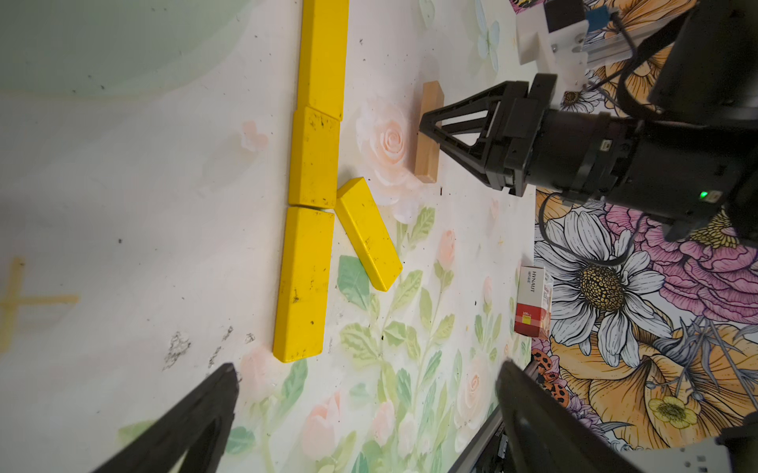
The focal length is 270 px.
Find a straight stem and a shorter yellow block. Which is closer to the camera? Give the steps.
Straight stem: at (312, 157), depth ≈ 17.0 cm
Shorter yellow block: at (367, 233), depth ≈ 20.6 cm
Depths: 17.0 < 20.6
Closer to the camera: straight stem
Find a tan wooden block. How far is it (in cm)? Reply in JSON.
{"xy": [427, 160], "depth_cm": 26.3}
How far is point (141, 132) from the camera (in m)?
0.118
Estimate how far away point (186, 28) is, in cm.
12.9
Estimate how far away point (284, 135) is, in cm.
16.7
